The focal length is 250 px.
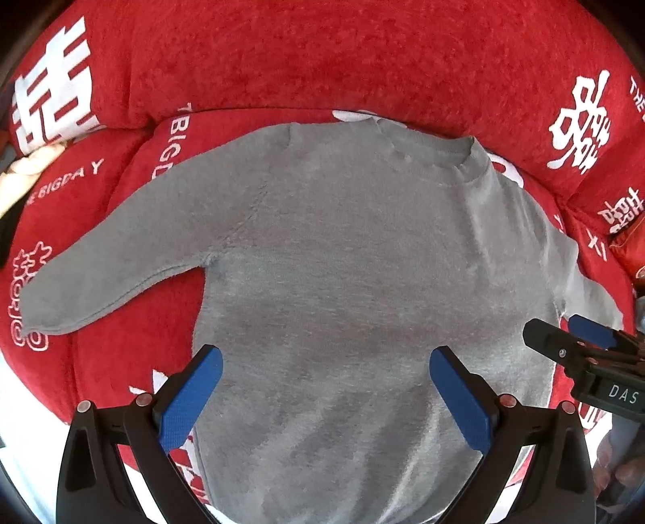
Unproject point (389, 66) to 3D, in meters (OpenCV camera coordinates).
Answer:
(0.068, -0.207, 0.178)

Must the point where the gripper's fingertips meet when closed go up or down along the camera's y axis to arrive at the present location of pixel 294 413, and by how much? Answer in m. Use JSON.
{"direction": "down", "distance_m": 0.073}

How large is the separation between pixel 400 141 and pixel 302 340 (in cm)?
24.3

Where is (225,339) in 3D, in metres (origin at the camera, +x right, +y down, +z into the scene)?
(-0.074, 0.052, 0.175)

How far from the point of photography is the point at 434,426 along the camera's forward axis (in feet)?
0.54

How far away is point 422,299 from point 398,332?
3.7cm

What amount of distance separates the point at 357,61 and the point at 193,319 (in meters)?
0.29

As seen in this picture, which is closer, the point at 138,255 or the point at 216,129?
the point at 138,255

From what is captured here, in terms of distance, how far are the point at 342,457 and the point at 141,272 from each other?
236mm

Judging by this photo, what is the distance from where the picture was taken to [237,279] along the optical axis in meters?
0.19

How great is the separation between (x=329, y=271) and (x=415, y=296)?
75mm

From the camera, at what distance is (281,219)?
8.01 inches

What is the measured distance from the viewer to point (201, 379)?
87 mm

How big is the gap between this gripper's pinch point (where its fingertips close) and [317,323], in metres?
0.06

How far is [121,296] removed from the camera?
0.577 feet

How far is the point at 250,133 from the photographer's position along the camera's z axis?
9.50 inches

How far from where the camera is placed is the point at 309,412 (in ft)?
0.55

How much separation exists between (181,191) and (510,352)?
14.68 inches

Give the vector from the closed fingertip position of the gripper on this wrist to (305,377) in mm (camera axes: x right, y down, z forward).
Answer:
(-12, 44, 43)

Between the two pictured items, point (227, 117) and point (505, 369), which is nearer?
point (505, 369)

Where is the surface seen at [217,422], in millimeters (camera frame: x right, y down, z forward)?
(-83, 120, 158)

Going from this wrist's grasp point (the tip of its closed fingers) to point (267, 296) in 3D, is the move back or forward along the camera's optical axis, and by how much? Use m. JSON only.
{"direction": "forward", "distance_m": 0.056}

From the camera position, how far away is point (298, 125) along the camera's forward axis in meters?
0.24

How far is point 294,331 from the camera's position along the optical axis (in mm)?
182
